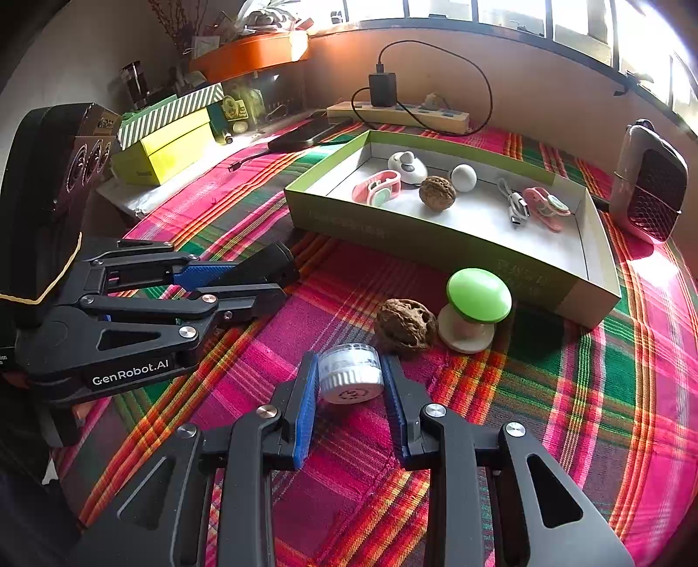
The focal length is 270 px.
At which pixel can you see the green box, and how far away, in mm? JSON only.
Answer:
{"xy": [436, 244], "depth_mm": 150}

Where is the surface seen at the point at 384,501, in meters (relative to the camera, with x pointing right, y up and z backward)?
(0.016, -0.089, -0.088)

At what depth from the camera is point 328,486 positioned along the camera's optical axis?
0.312ft

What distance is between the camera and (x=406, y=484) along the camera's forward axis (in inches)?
3.63

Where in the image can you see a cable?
(515, 205)

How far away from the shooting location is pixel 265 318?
0.157 metres

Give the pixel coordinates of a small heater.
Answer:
(650, 192)

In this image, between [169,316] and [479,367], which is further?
[479,367]

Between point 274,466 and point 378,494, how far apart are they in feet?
0.185

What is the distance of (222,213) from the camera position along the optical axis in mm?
246

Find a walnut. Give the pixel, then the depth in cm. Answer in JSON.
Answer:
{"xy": [436, 194], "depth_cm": 19.0}

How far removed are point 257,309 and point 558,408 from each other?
17.3cm

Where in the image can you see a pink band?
[375, 187]

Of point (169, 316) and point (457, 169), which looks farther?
point (457, 169)

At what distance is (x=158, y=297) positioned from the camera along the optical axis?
0.597 feet

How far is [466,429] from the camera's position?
67 mm

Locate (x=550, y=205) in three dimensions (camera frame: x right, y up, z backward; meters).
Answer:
(0.175, 0.075, -0.173)

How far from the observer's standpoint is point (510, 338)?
0.129 m

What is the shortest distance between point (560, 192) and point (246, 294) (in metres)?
0.283

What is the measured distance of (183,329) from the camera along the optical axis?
90 millimetres

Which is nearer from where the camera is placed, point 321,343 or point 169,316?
point 169,316

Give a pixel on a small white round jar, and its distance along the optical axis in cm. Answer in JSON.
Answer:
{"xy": [351, 377], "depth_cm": 10.1}

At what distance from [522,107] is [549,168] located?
0.174 metres
